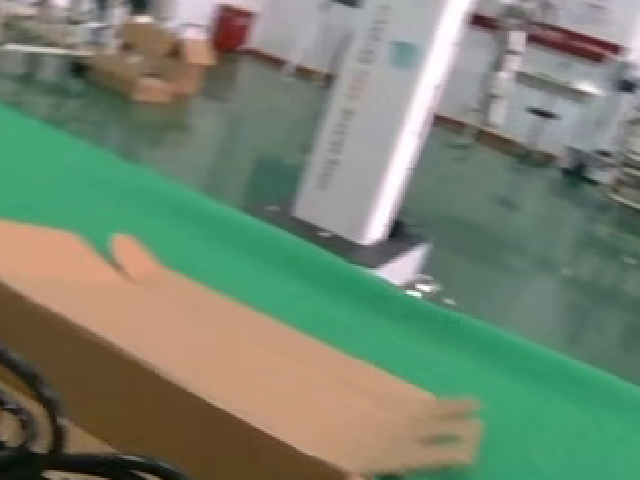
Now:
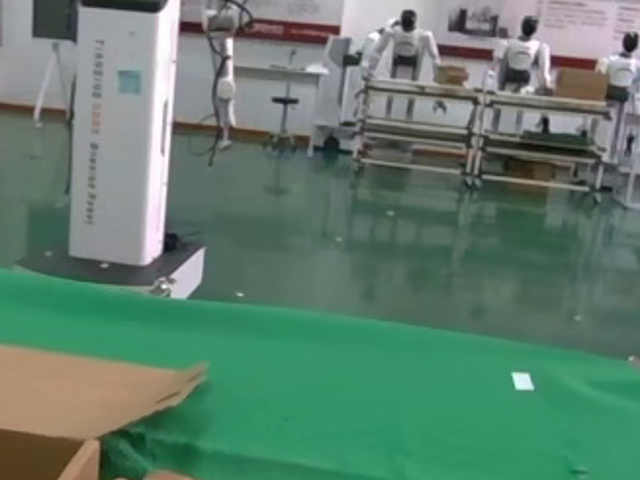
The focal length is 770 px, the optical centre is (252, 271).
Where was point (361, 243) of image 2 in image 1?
[582, 282]
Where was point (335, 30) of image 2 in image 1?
[619, 50]
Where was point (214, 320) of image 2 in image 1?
[475, 342]
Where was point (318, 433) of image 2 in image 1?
out of view
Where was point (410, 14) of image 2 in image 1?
out of view
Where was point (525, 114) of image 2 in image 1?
out of view
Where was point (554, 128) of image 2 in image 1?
out of view
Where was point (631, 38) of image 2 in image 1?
out of view
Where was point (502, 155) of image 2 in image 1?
out of view
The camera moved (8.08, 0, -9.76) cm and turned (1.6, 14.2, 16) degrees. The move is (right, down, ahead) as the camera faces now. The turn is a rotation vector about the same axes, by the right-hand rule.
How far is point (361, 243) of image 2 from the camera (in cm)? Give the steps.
Match in image 1: (582, 282)
Lens distortion: small
With the camera's turn undone = (582, 282) rotated by (-1.6, -14.2, -16) degrees = (370, 242)
Disparity in x = 370 - 361 = 9 px, too small to triangulate
Depth by eye ≈ 418.1 cm
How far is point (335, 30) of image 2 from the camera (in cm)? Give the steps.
Match in image 1: (619, 50)
Lens distortion: small
With the camera's turn undone = (619, 50) rotated by (-1.6, -14.2, -16) degrees = (342, 28)
Disparity in x = 342 - 335 = 7 px, too small to triangulate
Depth by eye ≈ 638.5 cm
